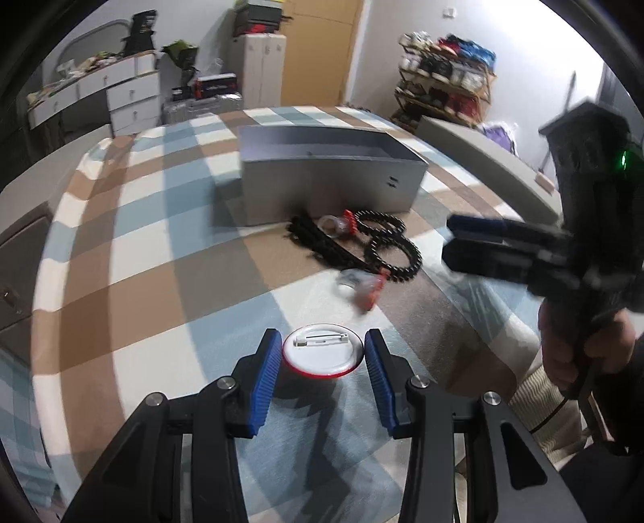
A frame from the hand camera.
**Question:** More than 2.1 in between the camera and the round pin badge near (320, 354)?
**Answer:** Yes

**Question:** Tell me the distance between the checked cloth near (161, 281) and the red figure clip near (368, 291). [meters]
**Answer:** 0.157 m

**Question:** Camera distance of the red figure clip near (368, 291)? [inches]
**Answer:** The depth is 6.8 in.

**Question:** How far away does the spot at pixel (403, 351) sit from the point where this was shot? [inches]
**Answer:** 6.1 in.

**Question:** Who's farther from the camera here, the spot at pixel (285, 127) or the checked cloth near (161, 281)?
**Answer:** The spot at pixel (285, 127), it's more distant.

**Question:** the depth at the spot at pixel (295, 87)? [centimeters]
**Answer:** The camera is 179.0 cm from the spot at pixel (295, 87).

